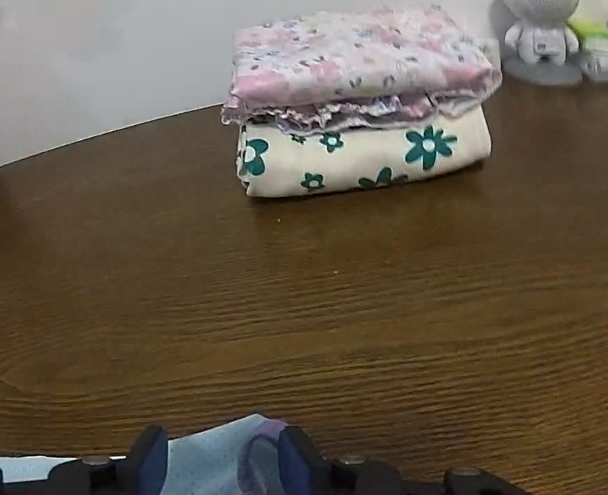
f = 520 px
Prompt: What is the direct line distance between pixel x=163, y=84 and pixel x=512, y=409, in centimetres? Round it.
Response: 47 centimetres.

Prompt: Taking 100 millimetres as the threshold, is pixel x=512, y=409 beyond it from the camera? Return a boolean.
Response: True

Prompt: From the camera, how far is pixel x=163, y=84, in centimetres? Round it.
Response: 52 centimetres.

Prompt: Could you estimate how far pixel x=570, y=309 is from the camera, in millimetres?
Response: 226 millimetres.

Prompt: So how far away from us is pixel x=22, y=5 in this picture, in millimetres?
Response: 455 millimetres.

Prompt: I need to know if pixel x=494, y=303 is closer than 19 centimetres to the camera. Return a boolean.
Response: False

